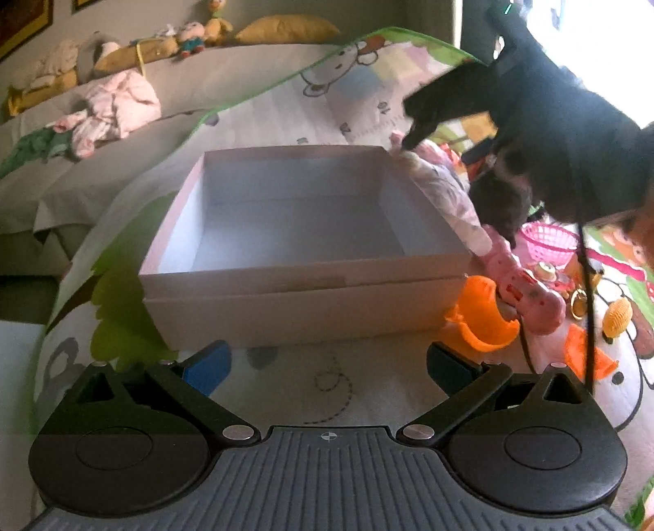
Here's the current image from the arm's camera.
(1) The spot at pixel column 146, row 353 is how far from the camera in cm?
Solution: 17.5 centimeters
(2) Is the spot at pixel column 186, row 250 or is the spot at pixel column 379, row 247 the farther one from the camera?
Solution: the spot at pixel column 379, row 247
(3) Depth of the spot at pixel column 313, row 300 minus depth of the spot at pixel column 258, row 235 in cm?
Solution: -11.3 centimeters
